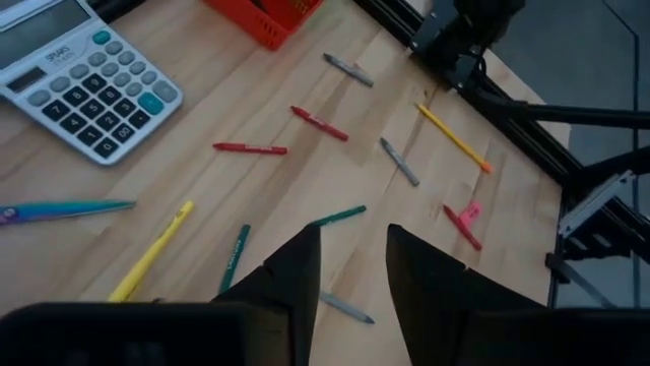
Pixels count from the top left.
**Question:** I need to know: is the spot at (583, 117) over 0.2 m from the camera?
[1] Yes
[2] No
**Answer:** 1

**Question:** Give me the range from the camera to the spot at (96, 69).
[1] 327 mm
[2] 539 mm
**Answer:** 1

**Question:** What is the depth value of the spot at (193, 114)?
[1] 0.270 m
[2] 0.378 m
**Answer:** 2

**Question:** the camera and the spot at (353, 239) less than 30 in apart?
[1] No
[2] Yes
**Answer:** 2

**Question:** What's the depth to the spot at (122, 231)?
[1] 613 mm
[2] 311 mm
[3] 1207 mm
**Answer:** 2

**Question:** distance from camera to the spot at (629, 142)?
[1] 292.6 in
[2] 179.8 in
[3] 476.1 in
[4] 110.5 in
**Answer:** 4

